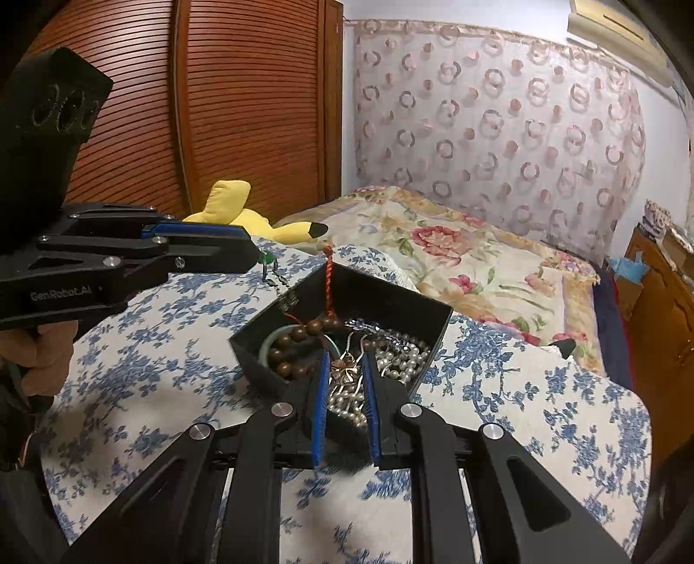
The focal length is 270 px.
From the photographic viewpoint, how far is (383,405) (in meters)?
0.084

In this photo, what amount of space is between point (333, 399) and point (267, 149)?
41.40 inches

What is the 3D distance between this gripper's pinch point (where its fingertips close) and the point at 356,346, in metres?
0.096

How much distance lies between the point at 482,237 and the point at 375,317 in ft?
3.406

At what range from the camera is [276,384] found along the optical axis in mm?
166

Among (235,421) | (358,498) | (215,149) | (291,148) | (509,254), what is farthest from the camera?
(291,148)

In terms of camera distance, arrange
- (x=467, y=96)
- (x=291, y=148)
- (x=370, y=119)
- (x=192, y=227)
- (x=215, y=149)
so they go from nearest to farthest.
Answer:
1. (x=192, y=227)
2. (x=215, y=149)
3. (x=291, y=148)
4. (x=467, y=96)
5. (x=370, y=119)

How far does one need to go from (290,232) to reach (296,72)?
2.610 feet

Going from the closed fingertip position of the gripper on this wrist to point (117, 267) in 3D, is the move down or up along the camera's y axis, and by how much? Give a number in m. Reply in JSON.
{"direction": "up", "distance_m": 0.045}

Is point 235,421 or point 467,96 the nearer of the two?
point 235,421

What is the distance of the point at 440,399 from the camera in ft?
0.658

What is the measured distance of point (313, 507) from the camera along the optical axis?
0.443 ft

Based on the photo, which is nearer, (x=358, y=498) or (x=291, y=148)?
(x=358, y=498)

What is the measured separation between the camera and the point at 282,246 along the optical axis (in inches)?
15.76

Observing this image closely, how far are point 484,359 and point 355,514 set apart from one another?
181 millimetres

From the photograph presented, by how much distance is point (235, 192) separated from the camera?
60.5cm

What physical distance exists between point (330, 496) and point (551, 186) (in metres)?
2.066

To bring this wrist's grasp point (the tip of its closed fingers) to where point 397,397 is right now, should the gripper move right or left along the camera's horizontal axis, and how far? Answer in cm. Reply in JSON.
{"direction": "right", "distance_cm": 1.8}

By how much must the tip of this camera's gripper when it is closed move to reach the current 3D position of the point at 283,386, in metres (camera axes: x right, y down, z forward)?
(-0.040, 0.023, 0.030)

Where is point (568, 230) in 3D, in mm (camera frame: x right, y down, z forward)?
(1611, -449, 1391)

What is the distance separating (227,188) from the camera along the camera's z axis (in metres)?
0.583

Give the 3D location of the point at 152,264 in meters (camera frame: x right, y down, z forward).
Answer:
(-0.071, -0.010, 0.080)

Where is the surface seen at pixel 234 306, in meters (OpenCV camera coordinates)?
(-0.131, 0.017, 0.294)

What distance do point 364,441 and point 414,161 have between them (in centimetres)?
210.5

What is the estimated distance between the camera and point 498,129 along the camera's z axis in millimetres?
1362

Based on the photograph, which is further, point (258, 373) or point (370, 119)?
point (370, 119)

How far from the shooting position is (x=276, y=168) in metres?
1.022
